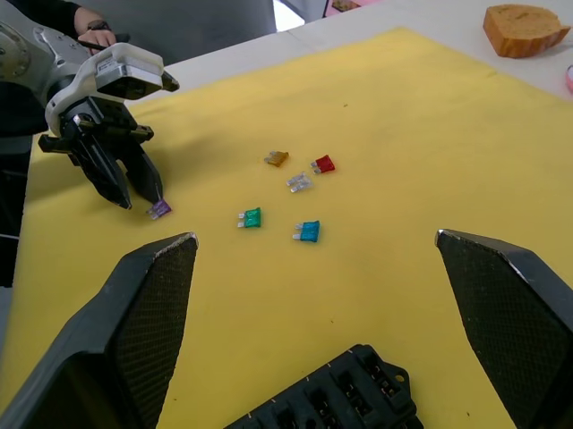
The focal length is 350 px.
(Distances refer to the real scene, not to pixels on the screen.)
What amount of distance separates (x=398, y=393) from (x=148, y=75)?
11.89 inches

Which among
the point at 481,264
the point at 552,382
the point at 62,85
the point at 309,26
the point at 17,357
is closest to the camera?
the point at 552,382

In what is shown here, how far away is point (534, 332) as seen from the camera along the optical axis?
6.4 cm

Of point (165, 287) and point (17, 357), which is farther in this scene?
point (17, 357)

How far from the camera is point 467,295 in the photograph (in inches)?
3.47

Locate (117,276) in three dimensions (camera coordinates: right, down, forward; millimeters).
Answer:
(-33, 13, 69)

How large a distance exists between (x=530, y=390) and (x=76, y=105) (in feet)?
1.146

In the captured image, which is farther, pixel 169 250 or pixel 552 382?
pixel 169 250

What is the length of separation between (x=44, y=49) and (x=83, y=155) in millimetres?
103

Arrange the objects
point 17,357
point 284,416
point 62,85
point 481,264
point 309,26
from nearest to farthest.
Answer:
point 481,264
point 284,416
point 17,357
point 62,85
point 309,26

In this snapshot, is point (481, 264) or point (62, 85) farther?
point (62, 85)

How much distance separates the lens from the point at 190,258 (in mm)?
100

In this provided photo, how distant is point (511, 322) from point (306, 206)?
0.232 meters

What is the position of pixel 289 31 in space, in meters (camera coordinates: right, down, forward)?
(0.003, -0.314, 0.609)

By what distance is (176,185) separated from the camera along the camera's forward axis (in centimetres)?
33.7

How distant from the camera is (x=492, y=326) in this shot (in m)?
0.077

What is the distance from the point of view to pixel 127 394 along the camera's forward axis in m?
0.061

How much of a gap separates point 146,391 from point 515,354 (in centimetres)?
7.3

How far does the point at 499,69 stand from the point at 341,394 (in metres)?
0.424

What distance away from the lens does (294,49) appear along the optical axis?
55.4cm

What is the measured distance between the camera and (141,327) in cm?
6.5

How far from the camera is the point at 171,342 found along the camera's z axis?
0.080 metres

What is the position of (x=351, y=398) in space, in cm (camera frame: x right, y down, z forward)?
(3.1, 9.0, 17.0)
